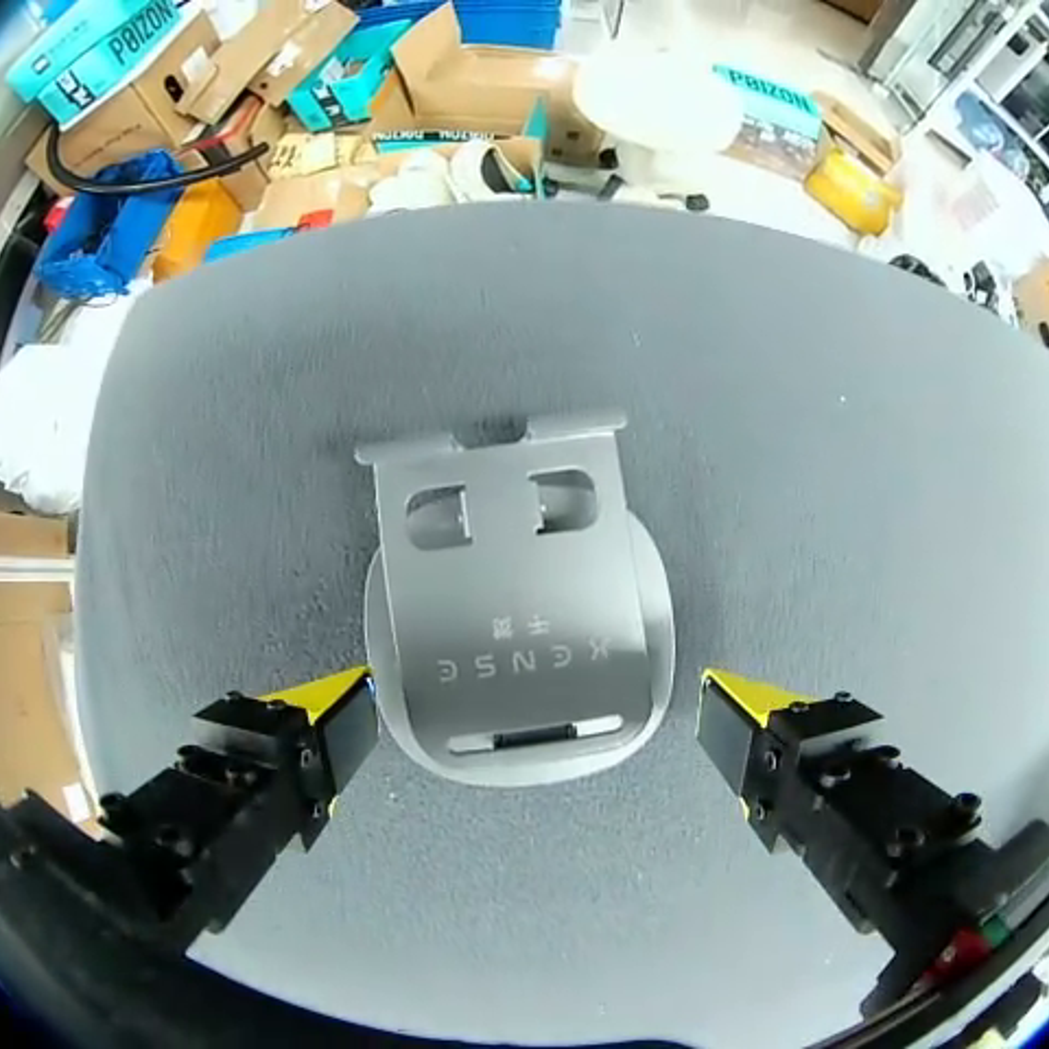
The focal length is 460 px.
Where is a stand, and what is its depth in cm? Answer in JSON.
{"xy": [516, 591], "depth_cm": 10.3}
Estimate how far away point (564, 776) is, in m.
0.115
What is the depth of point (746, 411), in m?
0.129
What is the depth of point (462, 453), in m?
0.106
